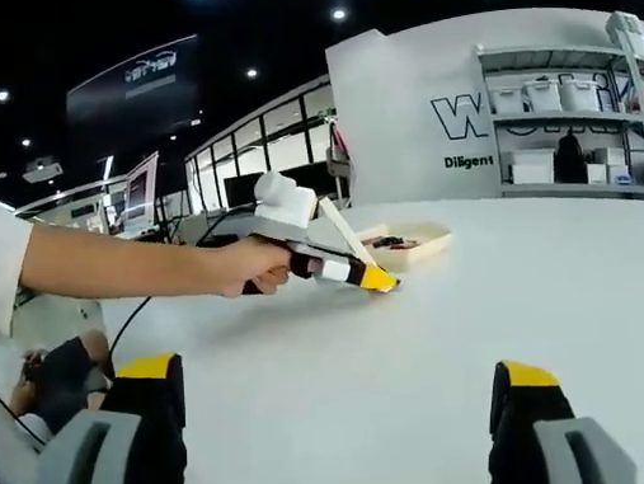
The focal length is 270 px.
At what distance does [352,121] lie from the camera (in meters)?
2.79

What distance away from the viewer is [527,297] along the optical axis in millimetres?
233

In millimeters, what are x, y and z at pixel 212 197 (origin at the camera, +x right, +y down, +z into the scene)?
(-2273, -918, 5191)

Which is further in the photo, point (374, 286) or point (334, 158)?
point (334, 158)

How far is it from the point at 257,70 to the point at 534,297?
164.52 inches

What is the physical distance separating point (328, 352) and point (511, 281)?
24.7 cm

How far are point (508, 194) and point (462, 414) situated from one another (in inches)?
89.13

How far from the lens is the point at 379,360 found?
0.696ft

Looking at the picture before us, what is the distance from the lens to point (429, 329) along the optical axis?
0.24m

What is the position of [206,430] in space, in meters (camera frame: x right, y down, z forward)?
(-0.088, 0.141, 0.151)

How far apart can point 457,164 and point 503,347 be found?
263.5 cm

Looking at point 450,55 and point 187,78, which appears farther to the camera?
point 450,55

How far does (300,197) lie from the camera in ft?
0.97

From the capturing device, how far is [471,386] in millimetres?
151

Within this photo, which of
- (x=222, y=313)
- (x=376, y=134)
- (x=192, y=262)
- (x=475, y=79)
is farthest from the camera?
(x=376, y=134)

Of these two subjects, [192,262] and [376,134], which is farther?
[376,134]

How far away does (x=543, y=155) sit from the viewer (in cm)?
148.9

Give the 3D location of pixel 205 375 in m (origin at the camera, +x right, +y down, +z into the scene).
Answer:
(-0.115, 0.130, 0.221)

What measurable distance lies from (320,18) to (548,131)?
264.8cm

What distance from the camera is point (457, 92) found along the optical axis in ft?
6.89

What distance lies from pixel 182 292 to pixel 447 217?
27.54 inches

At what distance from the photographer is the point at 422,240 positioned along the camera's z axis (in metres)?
0.51

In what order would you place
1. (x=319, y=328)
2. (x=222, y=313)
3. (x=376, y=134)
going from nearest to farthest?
(x=319, y=328), (x=222, y=313), (x=376, y=134)
